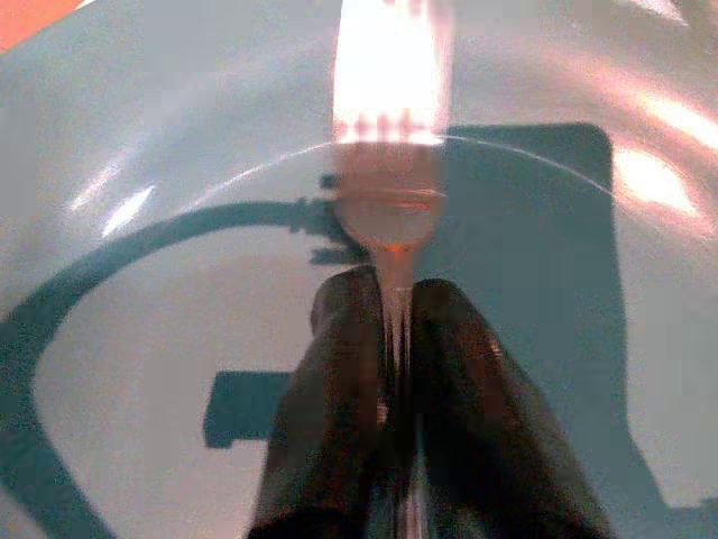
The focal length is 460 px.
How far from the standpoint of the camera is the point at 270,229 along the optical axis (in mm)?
105

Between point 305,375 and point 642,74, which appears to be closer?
point 305,375

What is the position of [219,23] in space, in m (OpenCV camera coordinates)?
(-0.031, -0.052, 0.098)

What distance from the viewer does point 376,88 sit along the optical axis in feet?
0.351

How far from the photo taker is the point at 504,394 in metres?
0.064

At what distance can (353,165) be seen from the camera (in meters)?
0.098

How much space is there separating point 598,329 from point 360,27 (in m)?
0.085

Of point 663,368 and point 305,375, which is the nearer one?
point 305,375

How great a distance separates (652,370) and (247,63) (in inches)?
4.58

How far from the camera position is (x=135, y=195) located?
0.359 ft

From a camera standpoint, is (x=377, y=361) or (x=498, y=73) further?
(x=498, y=73)

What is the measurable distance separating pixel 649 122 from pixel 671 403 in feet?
0.202

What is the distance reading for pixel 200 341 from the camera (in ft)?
0.339

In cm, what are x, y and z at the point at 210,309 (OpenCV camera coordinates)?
(-3.4, 1.0, 10.4)

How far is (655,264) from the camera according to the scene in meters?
0.099

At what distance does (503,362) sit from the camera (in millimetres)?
69

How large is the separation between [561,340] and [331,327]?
5.5 centimetres

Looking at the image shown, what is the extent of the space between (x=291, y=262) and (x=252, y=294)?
0.011 metres

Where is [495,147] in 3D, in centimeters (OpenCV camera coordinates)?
(3.2, -2.8, 10.7)

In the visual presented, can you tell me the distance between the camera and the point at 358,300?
8.2 centimetres
